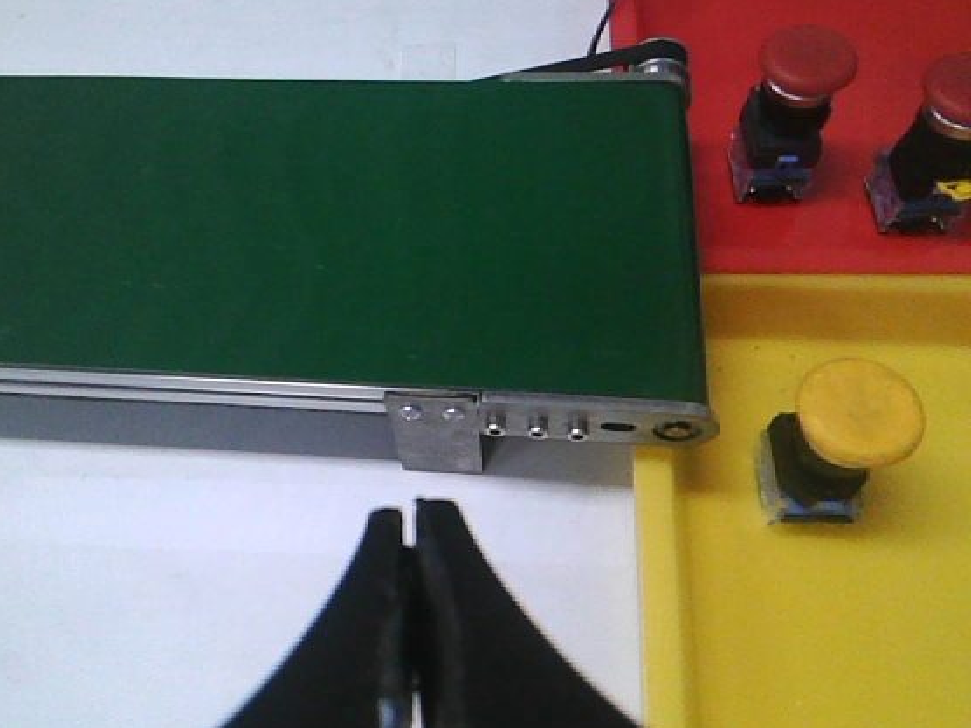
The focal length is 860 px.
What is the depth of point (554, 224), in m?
0.332
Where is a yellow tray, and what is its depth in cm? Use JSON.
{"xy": [809, 646], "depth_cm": 31.1}
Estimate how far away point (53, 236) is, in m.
0.350
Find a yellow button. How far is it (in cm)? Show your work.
Position in the image: (860, 414)
Edges: (860, 360), (860, 467)
Size in the image = 467 − 360 = 107 px
Actual size ≈ 3.6 cm
Distance from the camera = focal length × actual size ÷ size in the image = 860 × 3.6 ÷ 107 = 28.9 cm
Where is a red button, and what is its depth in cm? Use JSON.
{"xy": [809, 60], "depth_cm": 35.0}
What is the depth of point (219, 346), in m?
0.317
